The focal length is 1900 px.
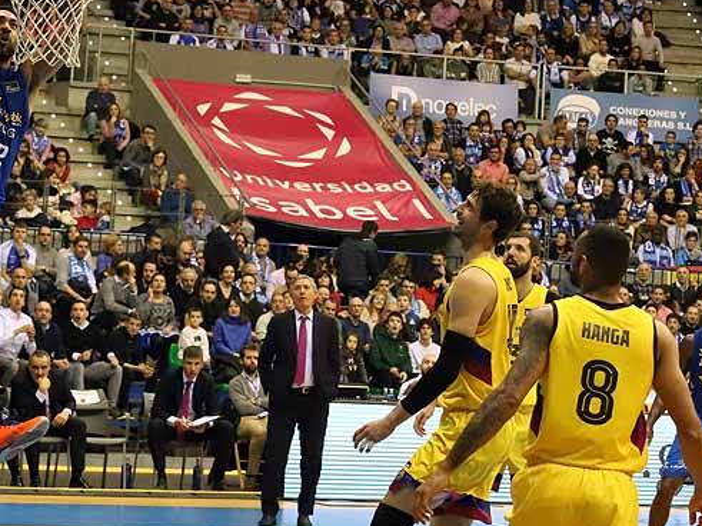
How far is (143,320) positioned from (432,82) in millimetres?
10971

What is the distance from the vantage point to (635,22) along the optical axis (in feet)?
111

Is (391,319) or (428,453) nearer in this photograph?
(428,453)

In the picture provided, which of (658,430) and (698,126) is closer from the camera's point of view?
(658,430)

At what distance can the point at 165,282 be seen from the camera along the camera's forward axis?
69.9 ft

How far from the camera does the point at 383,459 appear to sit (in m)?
20.5

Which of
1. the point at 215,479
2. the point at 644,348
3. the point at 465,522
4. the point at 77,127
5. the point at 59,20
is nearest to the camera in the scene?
the point at 644,348

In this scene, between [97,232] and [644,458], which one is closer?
[644,458]

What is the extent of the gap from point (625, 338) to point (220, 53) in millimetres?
23520

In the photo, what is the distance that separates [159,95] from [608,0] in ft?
31.5

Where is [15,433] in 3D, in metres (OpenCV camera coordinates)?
(-1.62, 0.82, 9.15)

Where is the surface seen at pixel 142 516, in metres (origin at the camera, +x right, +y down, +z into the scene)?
(-1.92, 2.33, 17.39)

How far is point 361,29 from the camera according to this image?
31068mm

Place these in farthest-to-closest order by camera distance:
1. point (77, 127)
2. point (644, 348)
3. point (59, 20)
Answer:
point (77, 127) > point (59, 20) > point (644, 348)

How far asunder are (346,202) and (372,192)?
26.2 inches

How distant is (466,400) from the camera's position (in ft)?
28.6

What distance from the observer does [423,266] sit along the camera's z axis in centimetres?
2508

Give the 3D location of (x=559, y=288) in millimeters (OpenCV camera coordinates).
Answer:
(2843, 341, 25871)

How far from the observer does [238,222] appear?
2374 centimetres

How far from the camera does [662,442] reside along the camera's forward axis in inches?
819

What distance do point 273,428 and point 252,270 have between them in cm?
490

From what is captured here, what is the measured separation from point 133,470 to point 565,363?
44.9ft

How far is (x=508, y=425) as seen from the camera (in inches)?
358
